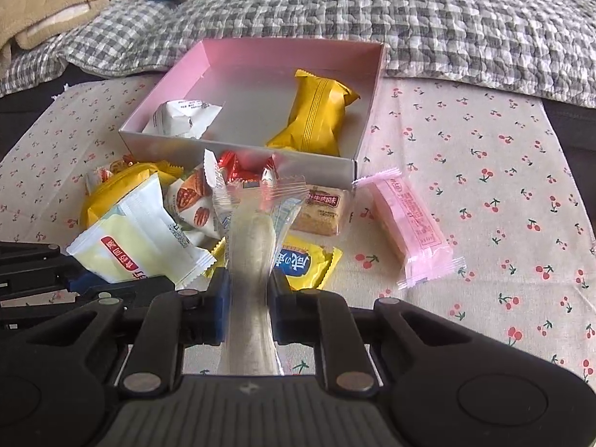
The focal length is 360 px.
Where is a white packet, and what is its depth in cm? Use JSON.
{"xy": [176, 118], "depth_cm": 34.6}
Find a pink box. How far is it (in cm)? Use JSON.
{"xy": [246, 76], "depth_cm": 45.4}
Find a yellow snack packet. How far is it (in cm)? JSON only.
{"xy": [316, 116], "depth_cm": 31.5}
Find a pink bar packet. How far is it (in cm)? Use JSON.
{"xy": [426, 256], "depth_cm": 22.2}
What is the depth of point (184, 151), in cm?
34.2
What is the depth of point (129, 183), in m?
0.30
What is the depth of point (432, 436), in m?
0.04
